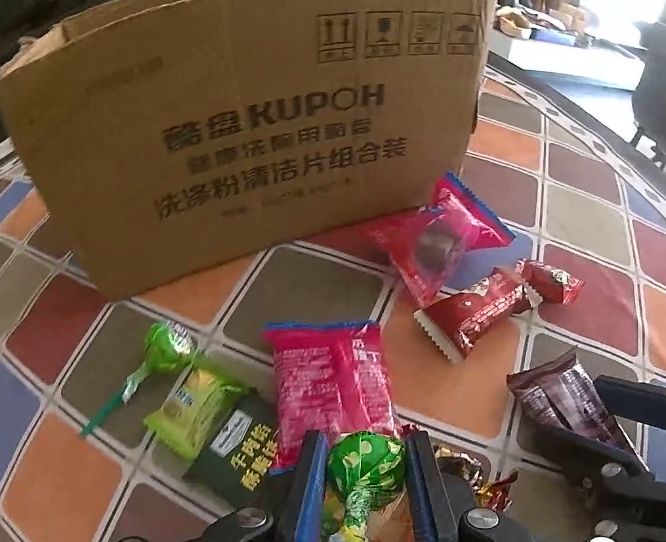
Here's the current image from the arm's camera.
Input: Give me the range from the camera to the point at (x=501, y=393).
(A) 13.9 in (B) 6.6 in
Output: (B)
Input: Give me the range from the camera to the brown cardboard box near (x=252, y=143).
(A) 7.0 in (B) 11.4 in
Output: (A)
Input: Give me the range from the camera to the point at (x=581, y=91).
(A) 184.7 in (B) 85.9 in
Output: (B)
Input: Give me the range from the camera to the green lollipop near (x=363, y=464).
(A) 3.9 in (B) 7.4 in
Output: (A)
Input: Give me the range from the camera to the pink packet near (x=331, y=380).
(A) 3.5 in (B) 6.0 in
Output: (B)
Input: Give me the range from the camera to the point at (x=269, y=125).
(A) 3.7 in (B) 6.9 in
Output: (B)
